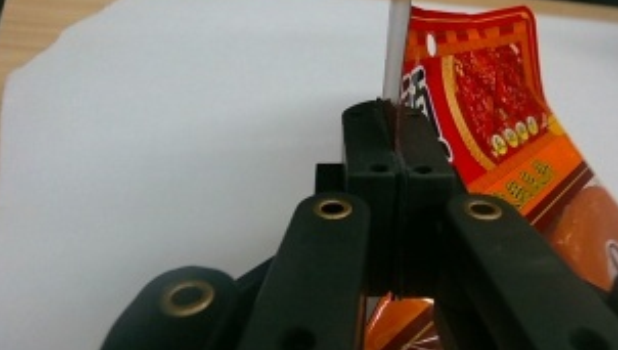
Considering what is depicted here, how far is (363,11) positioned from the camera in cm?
34.7

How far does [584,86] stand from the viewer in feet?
1.152

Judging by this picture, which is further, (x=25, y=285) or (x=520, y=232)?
(x=25, y=285)

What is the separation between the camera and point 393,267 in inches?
3.64

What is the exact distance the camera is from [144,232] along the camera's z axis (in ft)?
0.606

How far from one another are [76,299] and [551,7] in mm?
534

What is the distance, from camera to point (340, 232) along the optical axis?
0.239ft

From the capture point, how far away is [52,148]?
20.1 centimetres

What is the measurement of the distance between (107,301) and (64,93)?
4.43 inches

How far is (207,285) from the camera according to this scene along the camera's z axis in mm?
64

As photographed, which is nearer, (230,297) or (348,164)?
(230,297)

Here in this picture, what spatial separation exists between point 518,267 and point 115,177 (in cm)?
17.7

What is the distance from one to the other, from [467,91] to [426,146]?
8.4cm

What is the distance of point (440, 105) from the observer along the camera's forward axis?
0.164 meters

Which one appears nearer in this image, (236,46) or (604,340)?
(604,340)

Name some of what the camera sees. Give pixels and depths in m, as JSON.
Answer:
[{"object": "printed red panel", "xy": [475, 97], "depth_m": 0.171}]

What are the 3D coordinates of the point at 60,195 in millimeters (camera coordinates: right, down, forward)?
(-98, 8, 187)

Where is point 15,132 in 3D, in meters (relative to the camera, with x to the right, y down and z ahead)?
(-0.126, -0.019, 0.203)
